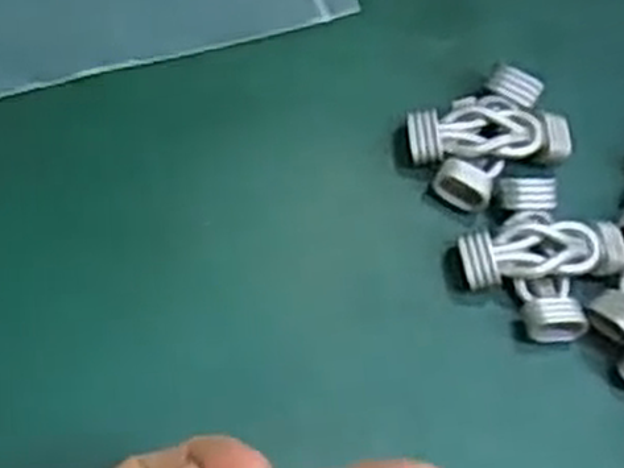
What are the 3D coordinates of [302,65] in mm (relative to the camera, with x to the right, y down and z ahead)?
(-3, -50, 309)

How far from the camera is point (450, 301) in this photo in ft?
0.958

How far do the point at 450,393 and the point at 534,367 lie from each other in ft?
0.081

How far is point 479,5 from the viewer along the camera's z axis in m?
0.327

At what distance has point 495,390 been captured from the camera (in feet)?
0.935

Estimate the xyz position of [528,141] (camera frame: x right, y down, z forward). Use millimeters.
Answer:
(59, -26, 304)

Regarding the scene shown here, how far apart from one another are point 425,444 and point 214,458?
0.255ft

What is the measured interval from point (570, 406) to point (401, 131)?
0.086 m

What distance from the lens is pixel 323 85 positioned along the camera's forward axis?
30.8 centimetres

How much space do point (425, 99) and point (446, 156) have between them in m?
0.020

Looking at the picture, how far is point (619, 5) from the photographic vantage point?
1.132 ft

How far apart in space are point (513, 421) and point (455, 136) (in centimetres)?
7.8

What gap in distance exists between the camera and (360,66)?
1.017ft

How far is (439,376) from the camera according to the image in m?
0.284

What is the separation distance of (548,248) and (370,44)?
0.077 meters

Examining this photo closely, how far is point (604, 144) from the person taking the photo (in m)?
0.317

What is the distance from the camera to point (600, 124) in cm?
31.9

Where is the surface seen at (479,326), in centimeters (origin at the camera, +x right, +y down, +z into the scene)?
(4.3, 2.4, 29.1)
